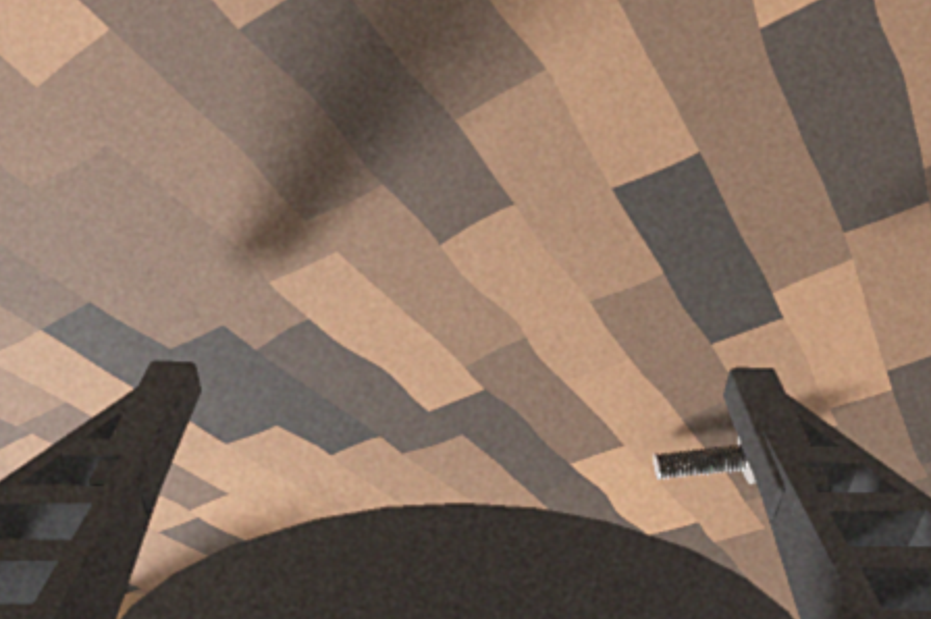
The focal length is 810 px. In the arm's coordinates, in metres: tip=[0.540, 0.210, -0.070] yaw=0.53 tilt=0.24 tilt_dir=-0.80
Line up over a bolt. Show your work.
Bolt: pixel (703, 462)
Spot straight below the gripper: (459, 311)
Error right in the image ≈ 0.053 m
Error up in the image ≈ -0.045 m
Image right, in the arm's axes = (cos(yaw), sin(yaw)) = (cos(0.53), sin(0.53)) = (0.863, 0.506)
Image up, in the arm's axes = (-sin(yaw), cos(yaw)) = (-0.506, 0.863)
Move = error right × image right + error up × image up = 0.053 × (0.863, 0.506) + (-0.045) × (-0.506, 0.863) = (0.069, -0.012) m
New position = tip + move = (0.540, 0.210) + (0.069, -0.012) = (0.609, 0.198) m
Distance to move = √(0.069² + (-0.012)²) = 0.070 m
Lined up before moving (within 0.02 m)? 0.070 ≥ 0.02, so no
